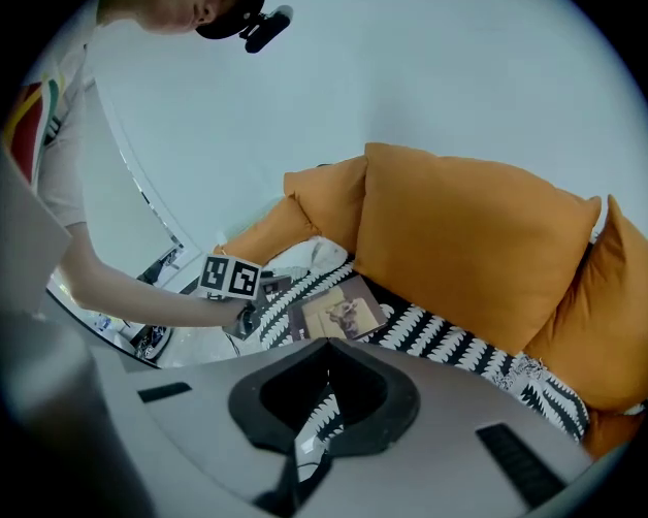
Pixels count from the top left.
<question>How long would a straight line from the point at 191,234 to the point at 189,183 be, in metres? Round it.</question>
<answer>0.52 m</answer>
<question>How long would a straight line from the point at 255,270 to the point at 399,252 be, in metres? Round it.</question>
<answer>0.34 m</answer>
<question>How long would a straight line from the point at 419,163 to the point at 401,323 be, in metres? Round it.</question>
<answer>0.40 m</answer>
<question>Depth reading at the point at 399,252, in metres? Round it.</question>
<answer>0.38 m</answer>
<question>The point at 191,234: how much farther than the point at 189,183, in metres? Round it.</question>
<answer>0.21 m</answer>
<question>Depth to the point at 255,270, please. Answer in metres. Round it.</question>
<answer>0.28 m</answer>
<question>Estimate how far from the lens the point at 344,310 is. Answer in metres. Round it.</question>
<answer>0.43 m</answer>
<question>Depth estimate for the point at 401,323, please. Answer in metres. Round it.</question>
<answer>0.38 m</answer>
